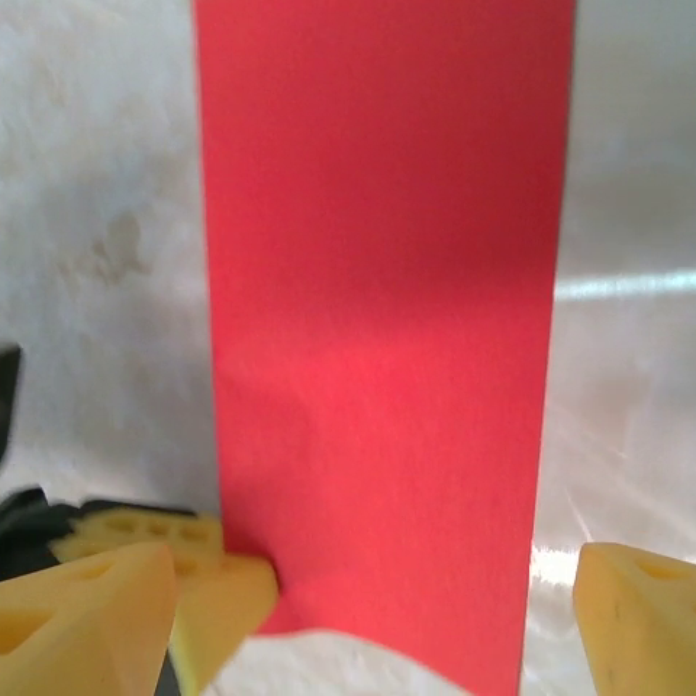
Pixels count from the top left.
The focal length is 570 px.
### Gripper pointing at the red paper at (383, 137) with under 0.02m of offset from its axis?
no

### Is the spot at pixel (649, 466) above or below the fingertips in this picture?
In the picture, the spot at pixel (649, 466) is above the fingertips.

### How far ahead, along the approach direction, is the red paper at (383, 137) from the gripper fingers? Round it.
About 0.09m along the axis.

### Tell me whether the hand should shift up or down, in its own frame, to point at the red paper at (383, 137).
It's up in the gripper's frame.

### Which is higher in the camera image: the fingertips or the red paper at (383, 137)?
The red paper at (383, 137) is higher in the camera image.

